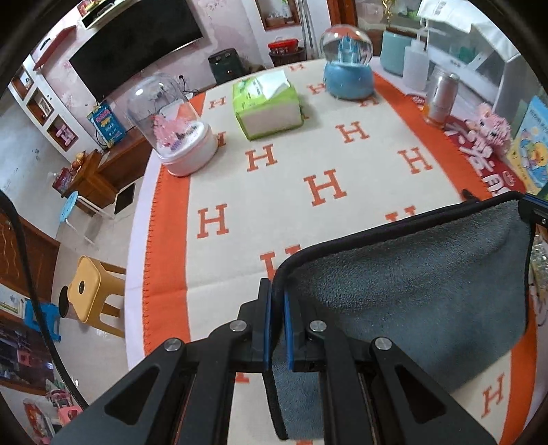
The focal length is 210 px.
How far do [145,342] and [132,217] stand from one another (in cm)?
162.7

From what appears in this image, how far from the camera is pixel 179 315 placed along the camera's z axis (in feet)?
0.718

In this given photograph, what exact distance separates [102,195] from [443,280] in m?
2.336

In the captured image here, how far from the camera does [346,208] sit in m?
0.232

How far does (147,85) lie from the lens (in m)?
0.206

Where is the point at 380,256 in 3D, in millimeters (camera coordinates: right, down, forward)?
(81, 19, 143)

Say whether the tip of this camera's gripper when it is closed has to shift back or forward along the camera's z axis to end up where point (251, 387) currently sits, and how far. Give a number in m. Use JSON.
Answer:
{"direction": "forward", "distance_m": 0.036}

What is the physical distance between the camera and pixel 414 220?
135 millimetres

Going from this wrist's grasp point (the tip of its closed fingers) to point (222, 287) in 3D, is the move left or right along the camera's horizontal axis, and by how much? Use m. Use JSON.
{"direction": "left", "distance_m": 0.056}

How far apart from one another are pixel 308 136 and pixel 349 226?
16.5 cm

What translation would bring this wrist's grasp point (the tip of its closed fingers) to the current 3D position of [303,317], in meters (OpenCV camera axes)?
(0.014, 0.003, -0.043)

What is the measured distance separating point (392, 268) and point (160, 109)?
13.45 inches

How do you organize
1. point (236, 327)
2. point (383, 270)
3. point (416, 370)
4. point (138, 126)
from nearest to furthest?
point (416, 370), point (236, 327), point (383, 270), point (138, 126)

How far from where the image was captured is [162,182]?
0.338m

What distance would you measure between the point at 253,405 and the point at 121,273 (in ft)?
4.135

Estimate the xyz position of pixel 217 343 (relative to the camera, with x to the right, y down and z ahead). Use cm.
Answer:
(-2.0, 4.1, 6.8)

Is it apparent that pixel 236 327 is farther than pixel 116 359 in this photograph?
No

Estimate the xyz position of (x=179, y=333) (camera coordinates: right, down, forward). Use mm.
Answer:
(-109, 119, 208)

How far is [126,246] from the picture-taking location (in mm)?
1347

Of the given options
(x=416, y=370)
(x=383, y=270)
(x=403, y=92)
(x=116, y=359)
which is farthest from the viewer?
(x=116, y=359)

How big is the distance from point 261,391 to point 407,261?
17.9 cm

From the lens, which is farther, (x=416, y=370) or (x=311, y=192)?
(x=311, y=192)

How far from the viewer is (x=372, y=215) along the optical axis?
0.722 feet

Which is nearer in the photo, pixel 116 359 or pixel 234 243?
pixel 234 243

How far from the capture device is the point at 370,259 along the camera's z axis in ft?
0.466

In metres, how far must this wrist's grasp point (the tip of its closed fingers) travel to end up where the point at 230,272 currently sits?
0.110

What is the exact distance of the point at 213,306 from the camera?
215mm
